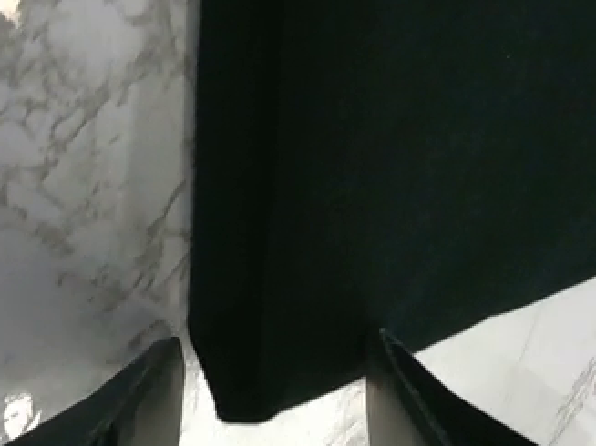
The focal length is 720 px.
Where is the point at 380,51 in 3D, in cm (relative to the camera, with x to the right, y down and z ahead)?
(1.6, -3.3, 14.0)

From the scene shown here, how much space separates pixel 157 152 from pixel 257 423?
0.238ft

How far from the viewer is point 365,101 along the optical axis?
143 millimetres

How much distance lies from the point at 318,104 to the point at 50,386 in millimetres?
74

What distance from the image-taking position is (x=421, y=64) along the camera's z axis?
149mm

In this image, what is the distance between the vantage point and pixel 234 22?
4.83 inches

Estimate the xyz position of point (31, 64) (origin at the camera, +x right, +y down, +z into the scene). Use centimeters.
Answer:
(-4.0, -2.4, 10.7)

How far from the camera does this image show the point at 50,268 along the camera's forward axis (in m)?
0.123

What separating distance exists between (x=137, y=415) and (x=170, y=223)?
0.137ft

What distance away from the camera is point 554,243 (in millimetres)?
216

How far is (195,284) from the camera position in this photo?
0.143 meters

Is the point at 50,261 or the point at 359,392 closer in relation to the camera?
the point at 50,261

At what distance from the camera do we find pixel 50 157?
0.377ft

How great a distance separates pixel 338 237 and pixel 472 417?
6.2 centimetres

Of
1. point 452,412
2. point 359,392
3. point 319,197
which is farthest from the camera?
point 359,392

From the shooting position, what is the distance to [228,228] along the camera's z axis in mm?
140

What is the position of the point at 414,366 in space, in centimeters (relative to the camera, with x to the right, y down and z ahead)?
(2.0, 2.5, 12.4)

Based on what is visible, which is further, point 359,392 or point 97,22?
point 359,392

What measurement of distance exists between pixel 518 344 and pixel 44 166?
0.190 meters

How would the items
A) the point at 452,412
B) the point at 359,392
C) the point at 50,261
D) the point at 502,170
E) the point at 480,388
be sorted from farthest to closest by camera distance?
the point at 480,388 > the point at 359,392 > the point at 502,170 > the point at 50,261 > the point at 452,412

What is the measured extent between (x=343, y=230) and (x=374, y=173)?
1.4cm

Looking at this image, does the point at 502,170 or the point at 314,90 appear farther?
the point at 502,170

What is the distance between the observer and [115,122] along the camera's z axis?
120mm
